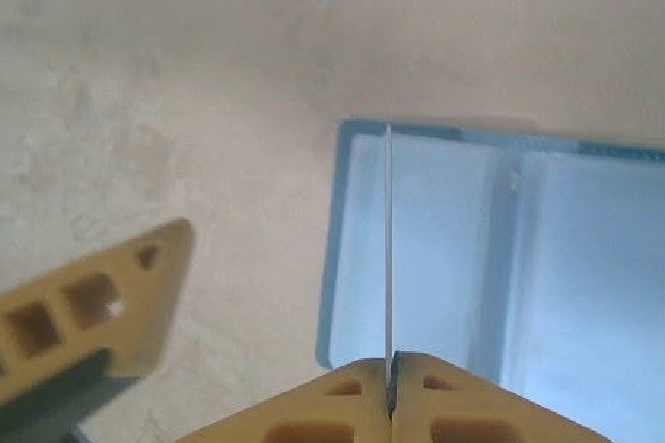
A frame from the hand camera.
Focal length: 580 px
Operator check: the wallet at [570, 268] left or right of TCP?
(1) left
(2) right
2

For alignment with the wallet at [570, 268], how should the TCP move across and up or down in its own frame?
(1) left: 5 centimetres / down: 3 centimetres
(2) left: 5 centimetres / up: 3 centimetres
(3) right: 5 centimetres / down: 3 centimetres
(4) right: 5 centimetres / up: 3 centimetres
3

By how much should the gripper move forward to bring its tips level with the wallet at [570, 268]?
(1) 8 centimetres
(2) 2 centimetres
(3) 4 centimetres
1

